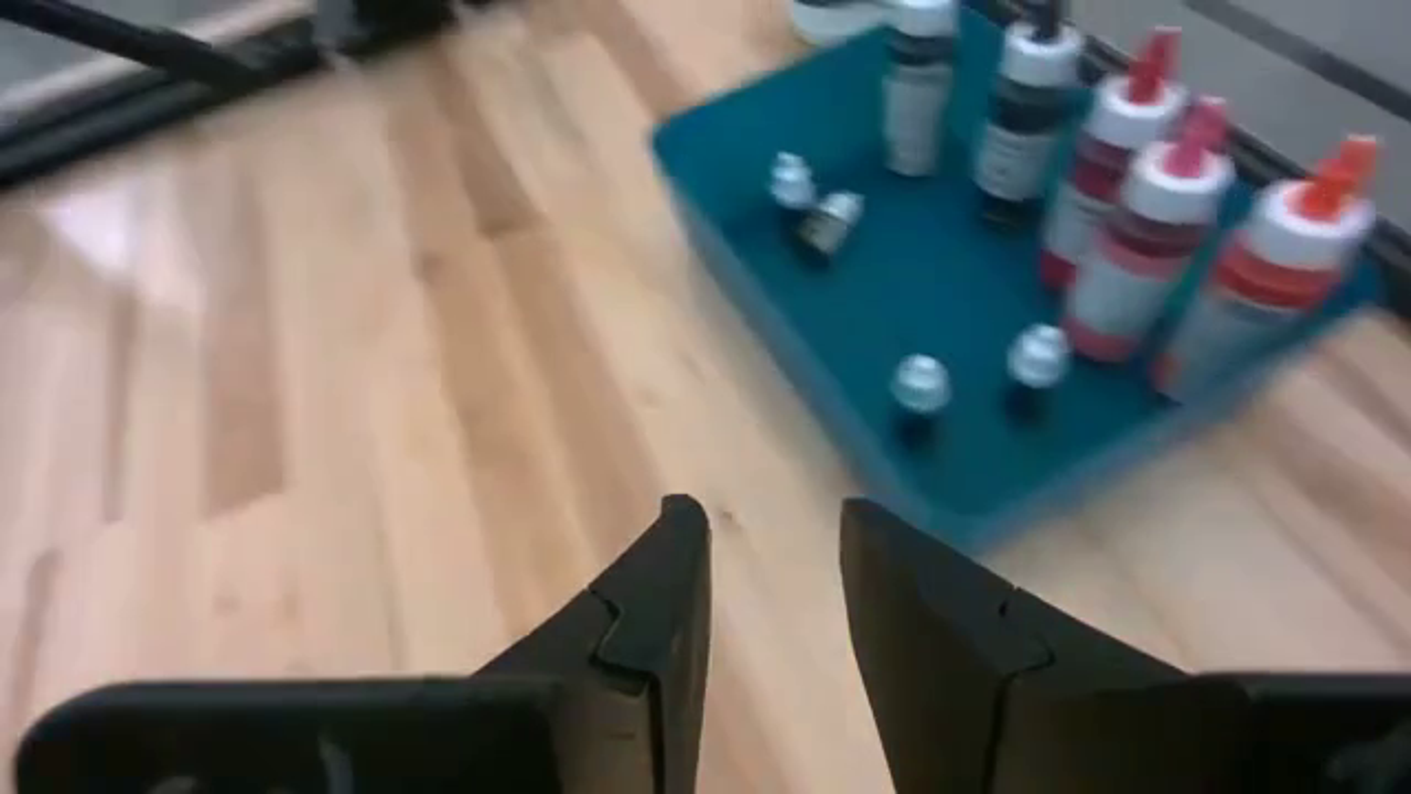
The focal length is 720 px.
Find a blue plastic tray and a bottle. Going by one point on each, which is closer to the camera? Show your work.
Blue plastic tray: at (929, 287), depth ≈ 36.5 cm
Bottle: at (1154, 232), depth ≈ 26.4 cm
Compare the depths: 26.4 < 36.5
Closer to the camera: bottle
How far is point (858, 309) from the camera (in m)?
0.364
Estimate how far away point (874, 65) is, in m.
0.395
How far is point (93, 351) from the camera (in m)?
0.440
